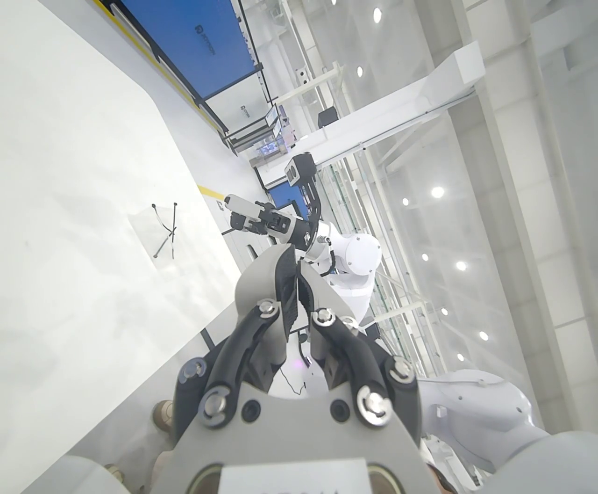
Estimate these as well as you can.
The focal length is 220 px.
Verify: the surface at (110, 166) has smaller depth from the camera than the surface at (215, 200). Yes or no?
yes
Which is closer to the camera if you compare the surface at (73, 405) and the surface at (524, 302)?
the surface at (73, 405)
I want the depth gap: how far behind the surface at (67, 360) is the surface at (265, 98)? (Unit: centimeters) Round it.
285 centimeters
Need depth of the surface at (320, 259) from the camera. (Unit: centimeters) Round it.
37 centimeters
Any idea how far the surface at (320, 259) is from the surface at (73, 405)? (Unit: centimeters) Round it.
33 centimeters
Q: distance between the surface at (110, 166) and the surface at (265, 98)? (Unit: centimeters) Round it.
351 centimeters
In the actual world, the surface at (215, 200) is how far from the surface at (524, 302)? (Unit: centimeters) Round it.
398 centimeters
